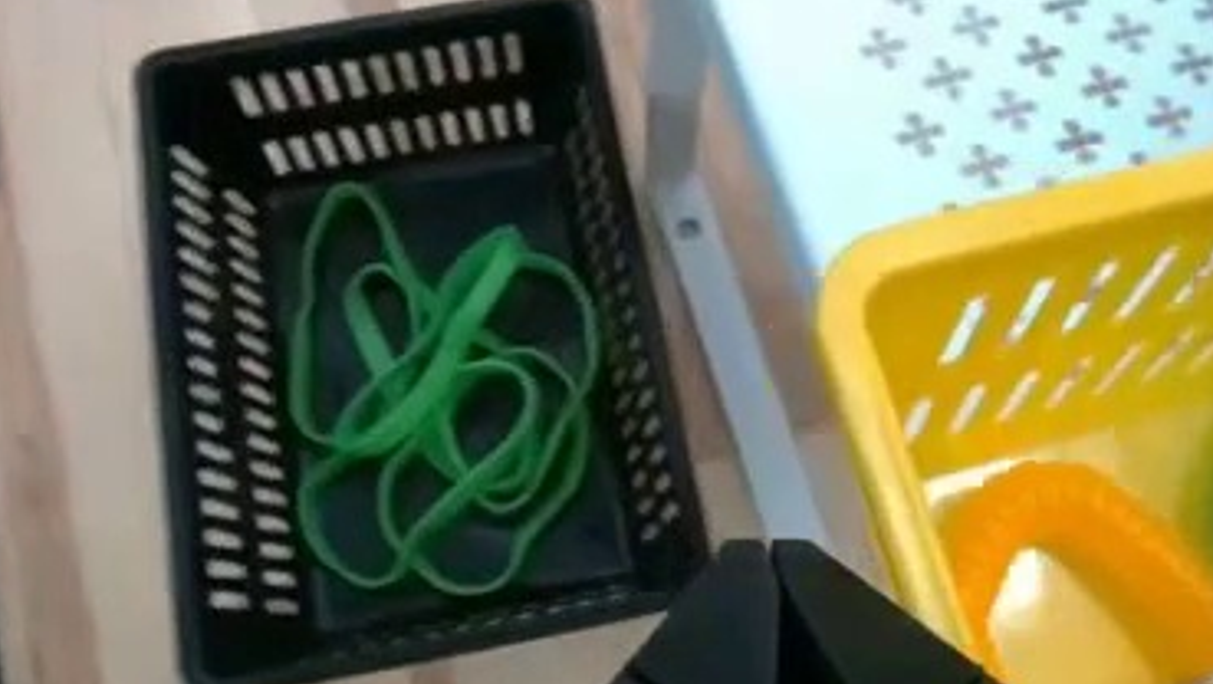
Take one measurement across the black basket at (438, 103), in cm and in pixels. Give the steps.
Real size ≈ 15.6 cm
Edge pixels: (335, 25), (455, 652)
Size in pixels = √((455 − 335)² + (652 − 25)²) = 638 px
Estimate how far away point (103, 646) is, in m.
0.272
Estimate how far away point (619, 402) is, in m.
0.279
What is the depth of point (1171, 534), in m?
0.140
